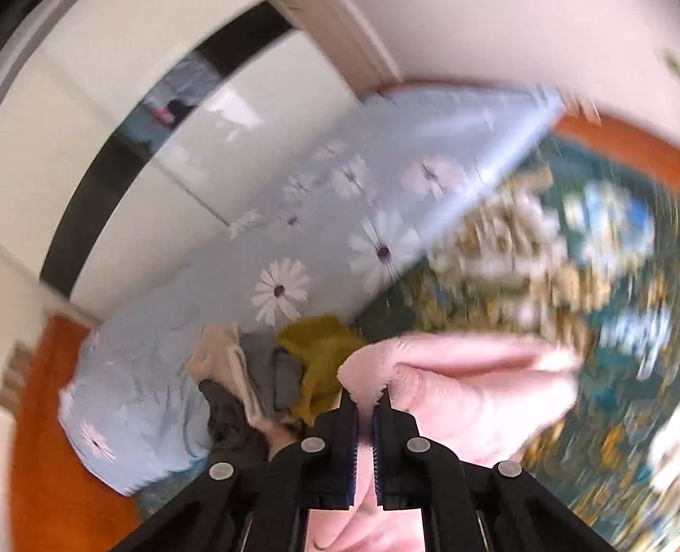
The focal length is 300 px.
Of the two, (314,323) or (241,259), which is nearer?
(314,323)

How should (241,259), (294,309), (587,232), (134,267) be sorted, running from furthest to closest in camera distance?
(134,267) → (241,259) → (294,309) → (587,232)

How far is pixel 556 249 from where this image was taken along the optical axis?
1.379 feet

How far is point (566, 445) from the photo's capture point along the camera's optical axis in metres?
0.258

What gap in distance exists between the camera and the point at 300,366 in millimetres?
477

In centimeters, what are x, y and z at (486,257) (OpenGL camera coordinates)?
(26.8, 3.9, -50.2)

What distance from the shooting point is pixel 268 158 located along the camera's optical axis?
132.8 cm

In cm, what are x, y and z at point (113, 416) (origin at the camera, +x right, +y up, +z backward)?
(-76.0, -42.8, -68.5)

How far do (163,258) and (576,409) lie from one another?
5.423 ft

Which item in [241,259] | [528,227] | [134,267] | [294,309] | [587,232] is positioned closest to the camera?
[587,232]

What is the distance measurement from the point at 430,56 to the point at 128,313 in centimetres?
197.3

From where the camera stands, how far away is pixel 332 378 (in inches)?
17.89

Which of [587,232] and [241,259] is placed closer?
[587,232]

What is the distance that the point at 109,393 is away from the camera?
741 mm

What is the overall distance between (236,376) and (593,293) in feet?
1.992

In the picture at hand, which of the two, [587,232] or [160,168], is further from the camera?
[160,168]

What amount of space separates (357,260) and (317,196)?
0.362 m

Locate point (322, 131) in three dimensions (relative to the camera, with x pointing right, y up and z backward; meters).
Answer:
(-0.096, 0.720, -1.359)

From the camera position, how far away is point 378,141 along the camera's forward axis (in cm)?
87.7

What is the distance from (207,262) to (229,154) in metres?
0.524

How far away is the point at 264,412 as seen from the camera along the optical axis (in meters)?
0.401

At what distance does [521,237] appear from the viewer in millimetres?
475

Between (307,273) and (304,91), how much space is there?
1.044m
